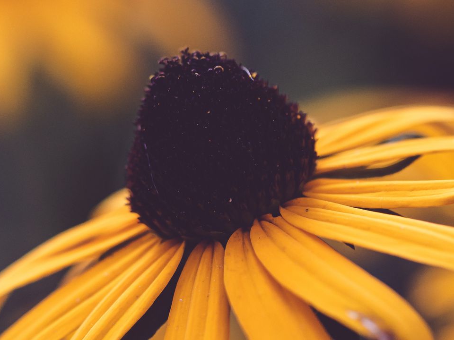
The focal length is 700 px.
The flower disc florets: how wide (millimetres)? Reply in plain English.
roughly 16 millimeters

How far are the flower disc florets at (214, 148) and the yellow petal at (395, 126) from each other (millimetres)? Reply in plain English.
approx 19 millimeters

